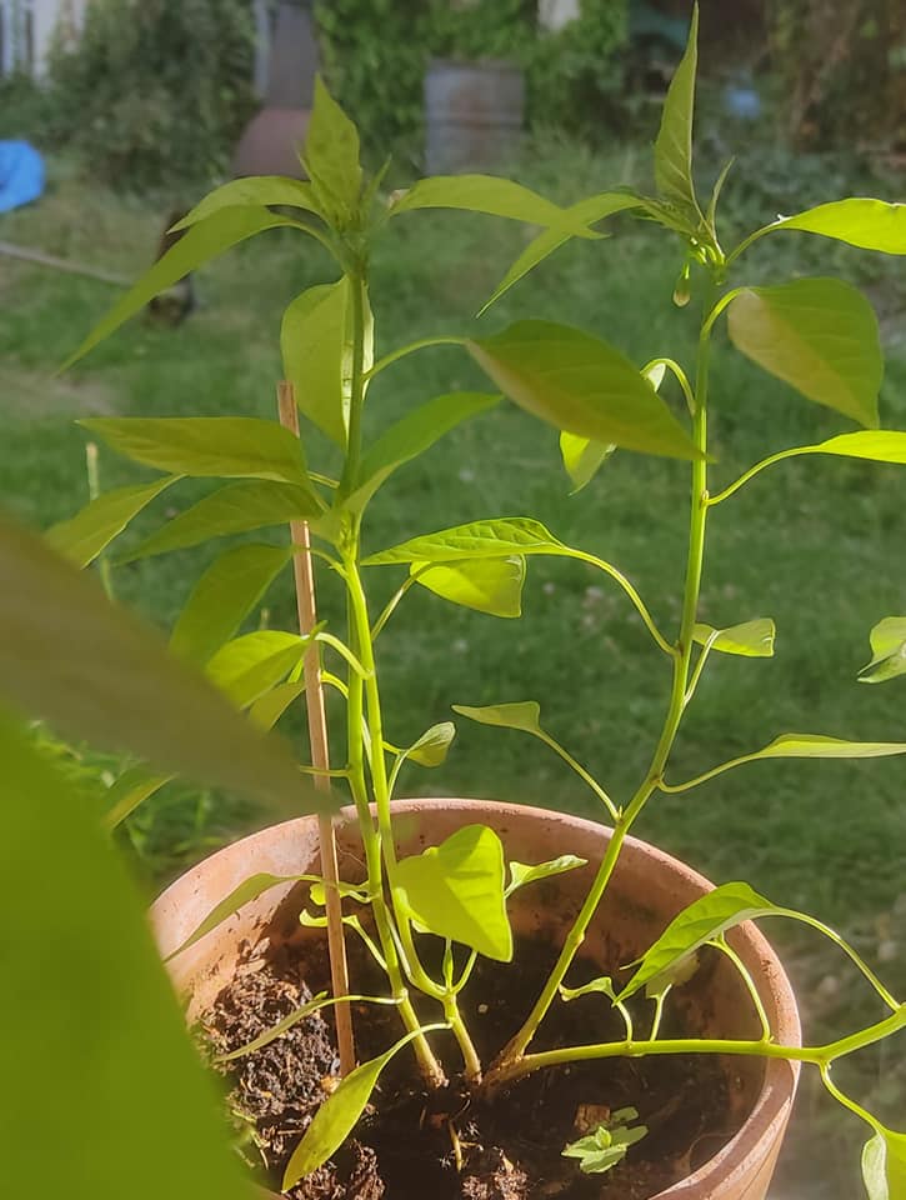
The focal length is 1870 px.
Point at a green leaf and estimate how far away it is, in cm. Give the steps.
Location: (181, 265)
Opposite edges: (61, 368), (261, 208)
Apparent span = √((261 − 61)² + (368 − 208)²) = 256 px
Physical span ≈ 8.9 cm
Depth = focal length × physical span / apparent span = 1870 × 8.9 / 256 = 65.0 cm
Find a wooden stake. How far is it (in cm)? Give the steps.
Location: (318, 755)
Opposite edges: (288, 385), (348, 1070)
Apparent span = √((348 − 288)² + (1070 − 385)²) = 688 px
Physical span ≈ 29.7 cm
Depth = focal length × physical span / apparent span = 1870 × 29.7 / 688 = 80.7 cm
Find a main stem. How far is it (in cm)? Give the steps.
Location: (667, 728)
Opposite edges: (499, 1084), (711, 284)
Apparent span = √((711 − 499)² + (1084 − 284)²) = 828 px
Physical span ≈ 34.8 cm
Depth = focal length × physical span / apparent span = 1870 × 34.8 / 828 = 78.6 cm
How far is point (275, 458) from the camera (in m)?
0.658
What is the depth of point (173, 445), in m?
0.634
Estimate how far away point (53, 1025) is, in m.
0.357
